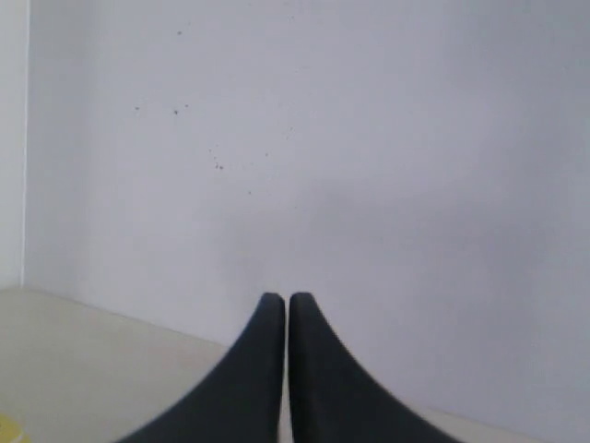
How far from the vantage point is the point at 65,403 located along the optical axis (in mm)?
600

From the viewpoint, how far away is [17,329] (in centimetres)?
81.6

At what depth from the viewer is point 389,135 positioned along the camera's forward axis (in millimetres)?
625

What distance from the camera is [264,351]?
8.6 cm

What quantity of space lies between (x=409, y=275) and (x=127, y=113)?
21.85 inches

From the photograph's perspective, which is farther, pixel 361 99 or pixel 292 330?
pixel 361 99

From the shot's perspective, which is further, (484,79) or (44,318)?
(44,318)

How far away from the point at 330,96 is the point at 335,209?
0.541ft

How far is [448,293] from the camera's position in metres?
0.622

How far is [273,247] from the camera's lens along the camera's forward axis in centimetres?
72.9

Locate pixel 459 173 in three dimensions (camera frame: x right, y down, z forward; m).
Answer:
(0.216, -0.038, 0.594)

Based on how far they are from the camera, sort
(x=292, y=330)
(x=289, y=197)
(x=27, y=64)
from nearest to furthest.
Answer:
(x=292, y=330)
(x=289, y=197)
(x=27, y=64)

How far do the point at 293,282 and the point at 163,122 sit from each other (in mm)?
353

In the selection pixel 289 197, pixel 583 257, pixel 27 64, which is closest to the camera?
pixel 583 257

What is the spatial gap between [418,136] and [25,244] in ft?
2.761

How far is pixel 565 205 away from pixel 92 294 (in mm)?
828

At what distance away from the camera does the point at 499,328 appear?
23.73 inches

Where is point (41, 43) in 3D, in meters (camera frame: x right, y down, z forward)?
(-0.483, -0.304, 0.876)

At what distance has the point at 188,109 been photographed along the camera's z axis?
759 mm

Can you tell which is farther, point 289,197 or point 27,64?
point 27,64

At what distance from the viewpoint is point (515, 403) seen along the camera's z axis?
1.998 feet

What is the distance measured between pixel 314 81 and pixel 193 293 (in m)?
0.422

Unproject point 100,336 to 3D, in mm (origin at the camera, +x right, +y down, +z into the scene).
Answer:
(-340, 234, 807)
